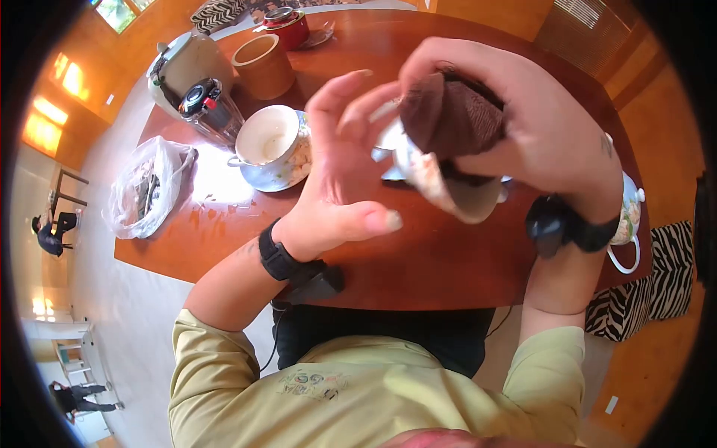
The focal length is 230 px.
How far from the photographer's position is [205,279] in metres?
0.241

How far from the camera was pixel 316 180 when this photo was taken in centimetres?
17.1

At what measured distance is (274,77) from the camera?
32.8cm

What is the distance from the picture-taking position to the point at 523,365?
0.662 feet

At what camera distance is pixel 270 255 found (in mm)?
213

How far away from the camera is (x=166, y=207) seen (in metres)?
0.332

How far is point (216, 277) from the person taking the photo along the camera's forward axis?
0.777 ft

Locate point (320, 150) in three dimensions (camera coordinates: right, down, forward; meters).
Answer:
(-0.031, -0.060, 0.166)

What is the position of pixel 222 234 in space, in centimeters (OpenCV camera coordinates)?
(-23.3, 0.8, 33.8)

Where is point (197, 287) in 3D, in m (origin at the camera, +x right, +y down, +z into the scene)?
(-0.218, 0.076, 0.243)

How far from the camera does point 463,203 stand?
160 millimetres

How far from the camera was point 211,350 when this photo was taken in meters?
0.210
